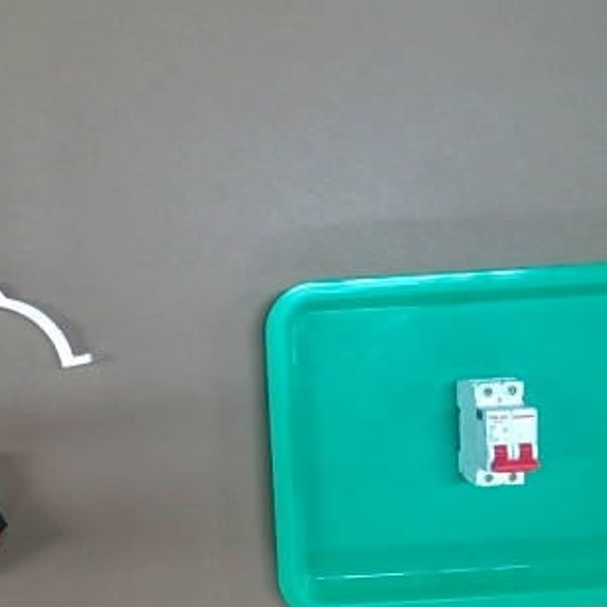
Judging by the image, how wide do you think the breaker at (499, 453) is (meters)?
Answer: About 0.056 meters.
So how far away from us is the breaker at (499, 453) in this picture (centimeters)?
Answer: About 53.5 centimeters.
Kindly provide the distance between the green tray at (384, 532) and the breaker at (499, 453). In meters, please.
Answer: 0.123 meters
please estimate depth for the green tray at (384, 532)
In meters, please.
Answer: It's 0.616 meters away.
